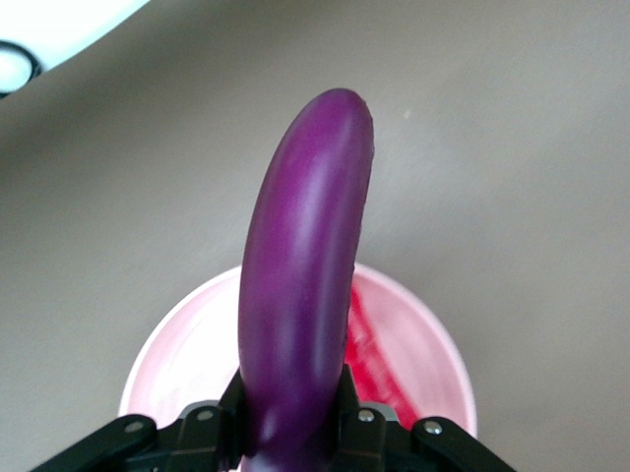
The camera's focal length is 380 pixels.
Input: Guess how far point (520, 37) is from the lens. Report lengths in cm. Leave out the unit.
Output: 24.8
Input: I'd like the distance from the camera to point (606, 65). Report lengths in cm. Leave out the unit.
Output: 24.8
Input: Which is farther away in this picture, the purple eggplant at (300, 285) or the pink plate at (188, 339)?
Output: pink plate
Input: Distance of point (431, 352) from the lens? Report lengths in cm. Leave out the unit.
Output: 22.2
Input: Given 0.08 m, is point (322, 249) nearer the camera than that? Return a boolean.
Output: False
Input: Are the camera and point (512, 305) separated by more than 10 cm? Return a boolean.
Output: True
